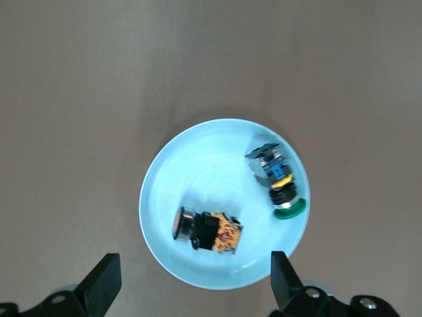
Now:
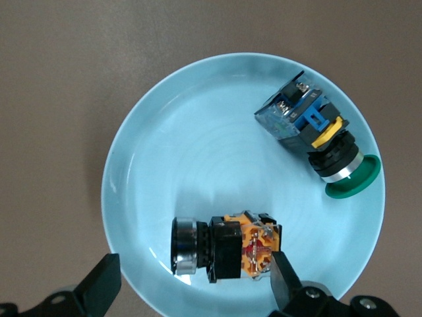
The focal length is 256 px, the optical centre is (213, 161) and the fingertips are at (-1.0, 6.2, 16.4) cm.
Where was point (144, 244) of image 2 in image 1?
[157, 217]
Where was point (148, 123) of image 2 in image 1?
[179, 145]
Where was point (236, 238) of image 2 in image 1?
[215, 227]
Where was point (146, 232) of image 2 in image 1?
[159, 210]
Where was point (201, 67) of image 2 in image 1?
[221, 121]
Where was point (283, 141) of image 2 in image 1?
[257, 177]
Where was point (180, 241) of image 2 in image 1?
[183, 221]
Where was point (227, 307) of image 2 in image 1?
[194, 267]
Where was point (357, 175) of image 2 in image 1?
[293, 208]
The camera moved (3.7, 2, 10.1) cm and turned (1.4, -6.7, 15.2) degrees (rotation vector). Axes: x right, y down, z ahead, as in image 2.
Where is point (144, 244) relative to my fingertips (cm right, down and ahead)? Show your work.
Match in image 1: (157, 217)
Lens distortion: small
Corrected for the turn = (157, 217) rotated by (-1.4, 6.7, -15.2) degrees = (204, 231)
Disparity in x = 204 - 144 = 60 px
Pixels from centre = 204 - 213 = -9 px
Depth = (focal length * move right - pixels from centre * move ahead) / disparity = (256 * 3.7 - (-9) * 10.1) / 60 = (947.2 - (-90.9)) / 60 = 1038.1 / 60 = 17.3 cm
Right of the camera = (x - centre x) * depth / focal length = (144 - 213) * 17.3 / 256 = -4.7 cm
Down from the camera = (y - centre y) * depth / focal length = (244 - 161) * 17.3 / 256 = 5.6 cm
From the fingertips = (right, down, depth) - fingertips = (-4.7, 5.6, 17.3) - (-1.0, 6.2, 16.4) = (-3.7, -0.6, 0.9) cm
If I closed now, would that point be between the fingertips? maybe
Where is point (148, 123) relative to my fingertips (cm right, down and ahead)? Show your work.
Match in image 1: (179, 145)
Lens distortion: small
Corrected for the turn = (179, 145) rotated by (-1.4, 6.7, -15.2) degrees = (207, 157)
Disparity in x = 207 - 148 = 59 px
Pixels from centre = 207 - 213 = -6 px
Depth = (focal length * move right - pixels from centre * move ahead) / disparity = (256 * 3.7 - (-6) * 10.1) / 59 = (947.2 - (-60.6)) / 59 = 1007.8 / 59 = 17.1 cm
Right of the camera = (x - centre x) * depth / focal length = (148 - 213) * 17.1 / 256 = -4.3 cm
Down from the camera = (y - centre y) * depth / focal length = (123 - 161) * 17.1 / 256 = -2.5 cm
From the fingertips = (right, down, depth) - fingertips = (-4.3, -2.5, 17.1) - (-1.0, 6.2, 16.4) = (-3.3, -8.7, 0.7) cm
If I closed now, would that point be between the fingertips? no
